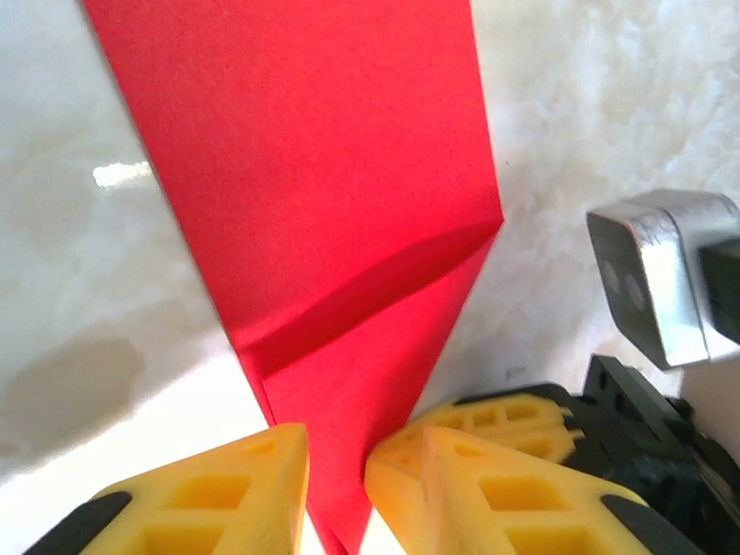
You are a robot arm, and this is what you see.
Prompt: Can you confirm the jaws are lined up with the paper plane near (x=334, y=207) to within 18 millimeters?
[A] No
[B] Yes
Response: A

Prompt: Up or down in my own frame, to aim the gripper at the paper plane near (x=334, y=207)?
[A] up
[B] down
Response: A

